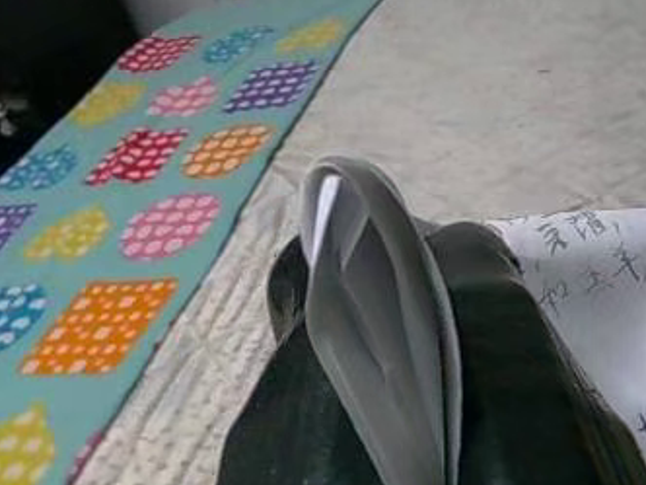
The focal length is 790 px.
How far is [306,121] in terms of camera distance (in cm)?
102.3

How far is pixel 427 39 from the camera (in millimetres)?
1111

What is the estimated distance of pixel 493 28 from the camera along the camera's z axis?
1.075 metres

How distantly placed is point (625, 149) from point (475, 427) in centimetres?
76.5

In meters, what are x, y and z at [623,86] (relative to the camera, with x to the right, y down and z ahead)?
(0.329, -0.170, 0.855)

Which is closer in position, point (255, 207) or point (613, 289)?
point (613, 289)

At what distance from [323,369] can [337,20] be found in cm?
125.3

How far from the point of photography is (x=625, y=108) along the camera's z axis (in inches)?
32.39

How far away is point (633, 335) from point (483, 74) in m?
0.902

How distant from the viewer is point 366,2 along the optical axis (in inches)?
50.22

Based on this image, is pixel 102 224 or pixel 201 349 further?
pixel 102 224

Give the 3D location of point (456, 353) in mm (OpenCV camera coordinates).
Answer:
(11, 9, 65)

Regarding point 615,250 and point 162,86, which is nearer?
point 615,250

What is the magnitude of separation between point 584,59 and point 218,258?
49.0 centimetres

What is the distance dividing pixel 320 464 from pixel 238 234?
81.3cm

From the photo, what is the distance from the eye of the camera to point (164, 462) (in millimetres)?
633

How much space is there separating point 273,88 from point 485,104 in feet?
1.118

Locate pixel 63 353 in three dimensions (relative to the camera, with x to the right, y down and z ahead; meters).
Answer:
(-0.258, 0.110, 0.794)

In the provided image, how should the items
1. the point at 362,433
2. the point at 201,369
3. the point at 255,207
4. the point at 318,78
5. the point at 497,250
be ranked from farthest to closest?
the point at 318,78 → the point at 255,207 → the point at 201,369 → the point at 497,250 → the point at 362,433

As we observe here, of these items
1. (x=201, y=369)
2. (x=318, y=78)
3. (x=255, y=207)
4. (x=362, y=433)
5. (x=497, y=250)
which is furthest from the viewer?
(x=318, y=78)

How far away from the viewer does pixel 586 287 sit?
0.373ft

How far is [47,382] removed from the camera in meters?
0.764

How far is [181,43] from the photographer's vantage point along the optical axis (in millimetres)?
1371
